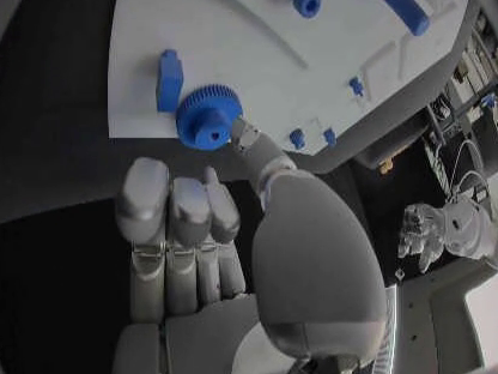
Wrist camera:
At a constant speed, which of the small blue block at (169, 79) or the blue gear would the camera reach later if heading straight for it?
the blue gear
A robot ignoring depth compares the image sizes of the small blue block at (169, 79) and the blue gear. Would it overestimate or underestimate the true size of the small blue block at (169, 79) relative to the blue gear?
overestimate
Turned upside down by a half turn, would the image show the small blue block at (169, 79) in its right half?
yes
